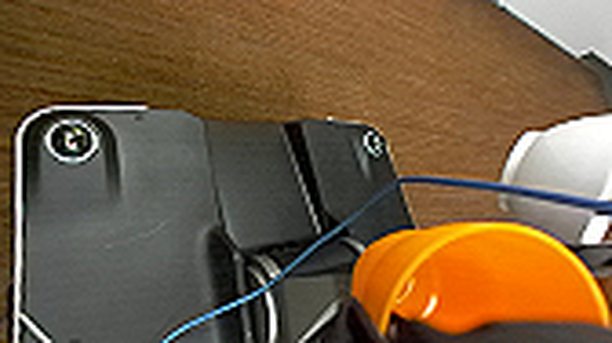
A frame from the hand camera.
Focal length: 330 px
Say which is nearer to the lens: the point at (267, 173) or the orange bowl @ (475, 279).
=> orange bowl @ (475, 279)
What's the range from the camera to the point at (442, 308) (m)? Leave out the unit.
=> 0.173
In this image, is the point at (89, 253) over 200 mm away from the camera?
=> yes
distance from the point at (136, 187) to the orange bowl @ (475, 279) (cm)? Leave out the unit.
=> 40.5
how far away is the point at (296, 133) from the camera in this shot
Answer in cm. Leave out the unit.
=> 64.6
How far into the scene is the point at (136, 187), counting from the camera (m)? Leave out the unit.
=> 0.429
